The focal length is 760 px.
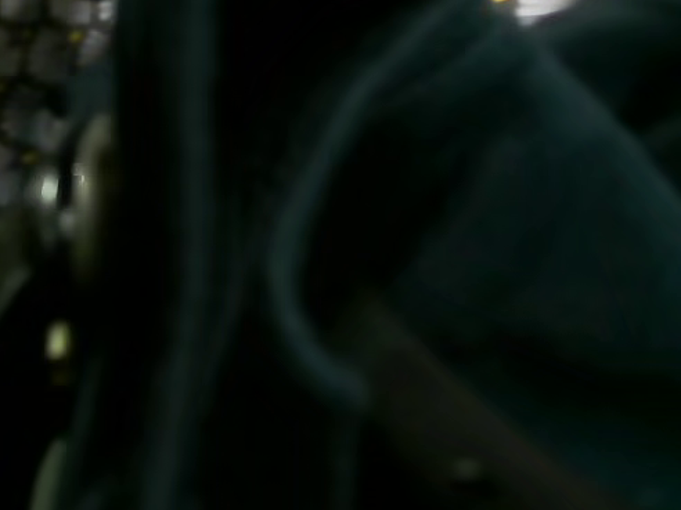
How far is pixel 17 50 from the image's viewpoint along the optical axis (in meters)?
0.306

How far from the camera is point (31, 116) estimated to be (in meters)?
0.295

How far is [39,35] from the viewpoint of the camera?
30.6cm

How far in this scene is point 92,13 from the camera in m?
0.305

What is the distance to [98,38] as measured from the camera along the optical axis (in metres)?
0.301

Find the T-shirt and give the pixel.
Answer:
(516, 278)

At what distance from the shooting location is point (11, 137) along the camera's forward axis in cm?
29.3
